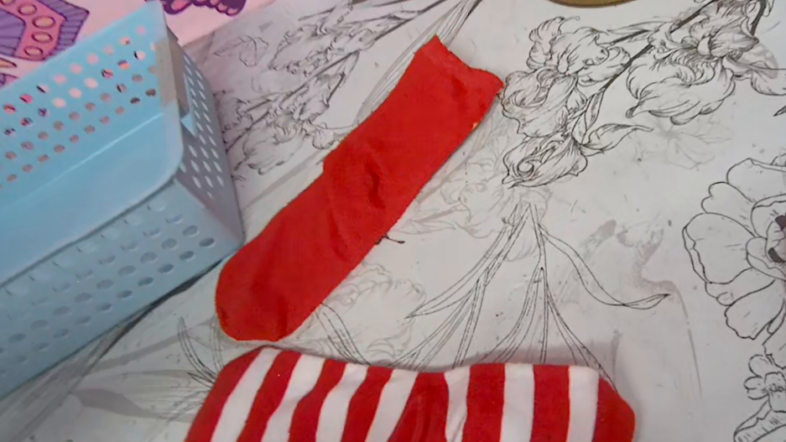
What is the maximum extent of the red snowflake sock near (287, 270) (inches)? Answer in JSON.
Answer: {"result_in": 8.5}
Which is the more faraway one, the red-white striped sock near (477, 434) or the blue basket? Answer in JSON.
Answer: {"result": "blue basket"}
Could you work out the distance between the red-white striped sock near (477, 434) and the blue basket near (58, 207) (inches)? Answer in JSON.
Answer: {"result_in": 16.7}
